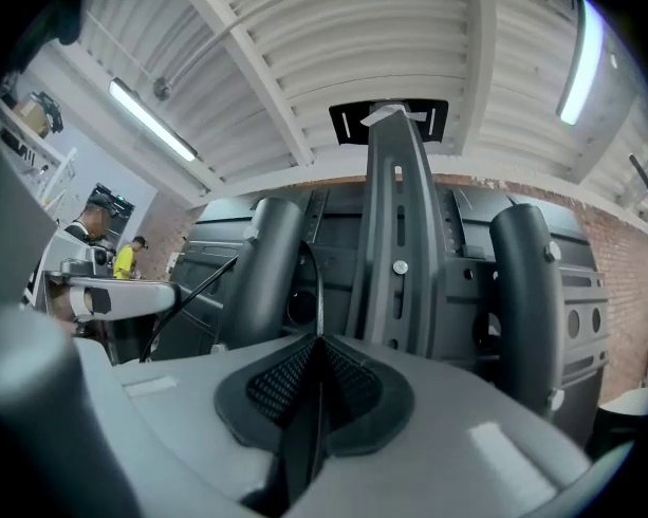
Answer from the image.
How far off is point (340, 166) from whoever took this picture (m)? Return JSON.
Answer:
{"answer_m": 1.318}
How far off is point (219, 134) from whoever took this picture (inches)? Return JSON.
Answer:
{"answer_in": 50.6}
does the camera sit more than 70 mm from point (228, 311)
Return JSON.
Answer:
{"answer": true}
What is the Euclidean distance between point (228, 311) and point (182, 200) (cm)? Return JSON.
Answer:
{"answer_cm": 299.6}
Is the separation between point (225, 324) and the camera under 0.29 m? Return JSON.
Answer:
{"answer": true}
